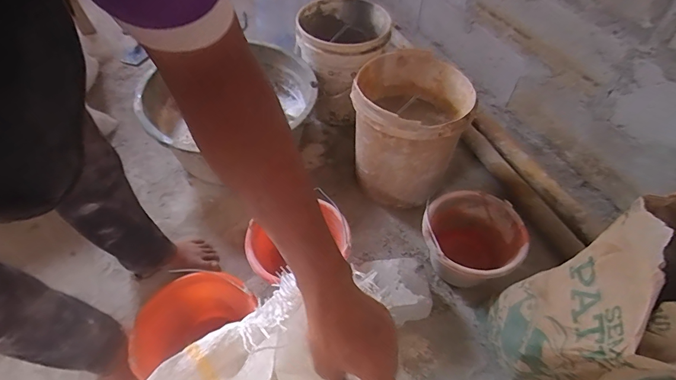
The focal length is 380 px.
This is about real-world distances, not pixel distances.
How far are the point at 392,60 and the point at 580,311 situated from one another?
743 millimetres

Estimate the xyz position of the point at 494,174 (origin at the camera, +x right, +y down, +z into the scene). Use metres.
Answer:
(0.453, -0.046, 1.109)

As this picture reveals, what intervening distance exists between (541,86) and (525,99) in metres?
0.077

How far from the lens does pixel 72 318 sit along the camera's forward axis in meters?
0.687

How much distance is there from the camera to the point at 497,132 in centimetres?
114.7

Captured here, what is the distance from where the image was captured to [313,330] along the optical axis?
13.88 inches

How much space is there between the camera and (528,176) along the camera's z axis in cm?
105.0

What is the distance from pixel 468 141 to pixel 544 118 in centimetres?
21.4

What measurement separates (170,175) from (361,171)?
57.8 centimetres

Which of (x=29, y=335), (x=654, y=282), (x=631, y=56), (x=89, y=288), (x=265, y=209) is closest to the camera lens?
(x=265, y=209)

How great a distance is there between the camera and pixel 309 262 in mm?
341

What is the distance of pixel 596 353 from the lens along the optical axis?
0.452 m

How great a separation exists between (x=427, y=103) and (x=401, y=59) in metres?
0.152

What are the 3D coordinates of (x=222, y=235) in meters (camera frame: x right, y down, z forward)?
(-0.312, 0.124, 1.030)

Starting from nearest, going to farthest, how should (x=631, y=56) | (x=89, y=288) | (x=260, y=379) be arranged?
(x=260, y=379) < (x=631, y=56) < (x=89, y=288)

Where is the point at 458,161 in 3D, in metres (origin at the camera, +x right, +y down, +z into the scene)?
(0.360, -0.086, 1.148)

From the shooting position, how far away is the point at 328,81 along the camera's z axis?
1.187 meters

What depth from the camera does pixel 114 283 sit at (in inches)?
37.27

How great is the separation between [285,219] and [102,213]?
573mm

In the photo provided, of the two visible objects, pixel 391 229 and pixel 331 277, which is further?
pixel 391 229

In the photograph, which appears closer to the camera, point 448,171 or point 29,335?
point 29,335

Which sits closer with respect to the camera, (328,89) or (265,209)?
(265,209)

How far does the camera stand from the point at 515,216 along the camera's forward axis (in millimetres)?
880
